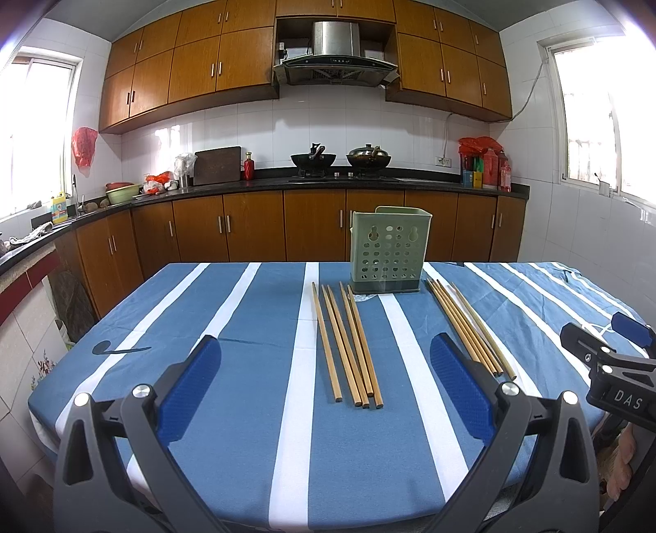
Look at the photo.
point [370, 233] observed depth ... 0.4 metres
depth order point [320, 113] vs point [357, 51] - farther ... Point [320, 113]
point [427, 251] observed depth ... 1.7 metres
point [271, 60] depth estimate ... 1.3 metres
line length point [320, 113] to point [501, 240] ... 1.8 metres
